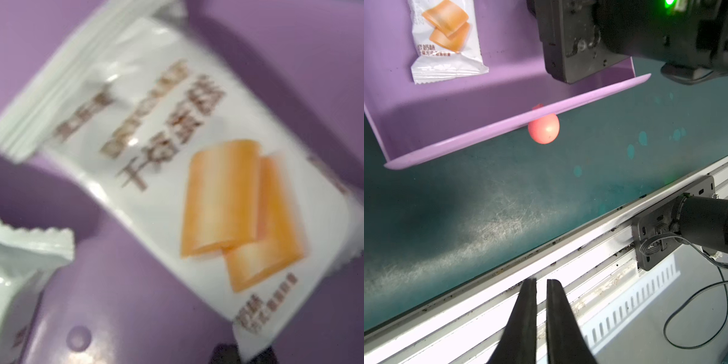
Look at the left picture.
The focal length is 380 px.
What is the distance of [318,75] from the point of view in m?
0.11

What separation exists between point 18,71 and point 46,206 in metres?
0.04

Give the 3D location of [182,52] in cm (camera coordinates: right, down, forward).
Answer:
(0.1, -3.1, 9.7)

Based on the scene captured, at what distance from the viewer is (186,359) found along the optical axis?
110 mm

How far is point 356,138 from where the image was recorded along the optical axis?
109mm

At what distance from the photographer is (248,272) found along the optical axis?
0.319 ft

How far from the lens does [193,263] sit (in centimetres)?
9.8

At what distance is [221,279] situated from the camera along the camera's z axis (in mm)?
98

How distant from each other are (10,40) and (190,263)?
0.08 m

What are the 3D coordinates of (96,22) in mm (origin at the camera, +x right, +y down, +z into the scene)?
(-20, -37, 95)

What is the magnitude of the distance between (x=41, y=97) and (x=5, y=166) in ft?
0.07

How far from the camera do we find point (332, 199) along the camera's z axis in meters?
0.10

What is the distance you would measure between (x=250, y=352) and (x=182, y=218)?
0.119 feet

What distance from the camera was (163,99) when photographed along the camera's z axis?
0.325 ft

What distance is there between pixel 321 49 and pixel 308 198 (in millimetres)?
44

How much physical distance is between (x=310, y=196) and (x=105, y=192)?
5.4 cm

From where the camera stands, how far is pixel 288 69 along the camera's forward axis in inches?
4.28

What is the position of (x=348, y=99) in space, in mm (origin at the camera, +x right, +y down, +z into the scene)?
(51, -23, 109)
